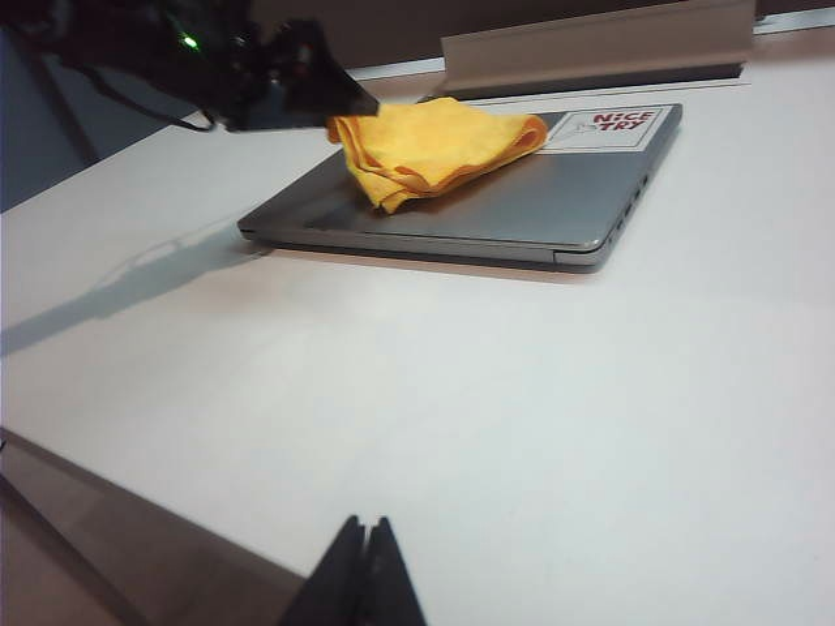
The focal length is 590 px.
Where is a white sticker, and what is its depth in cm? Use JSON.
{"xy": [602, 129], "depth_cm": 48.5}
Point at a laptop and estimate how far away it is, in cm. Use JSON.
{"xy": [555, 209], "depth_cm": 39.5}
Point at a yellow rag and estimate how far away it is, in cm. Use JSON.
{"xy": [415, 150], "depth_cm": 47.6}
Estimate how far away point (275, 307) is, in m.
0.43
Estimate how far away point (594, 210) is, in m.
0.38
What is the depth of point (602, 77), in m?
0.66
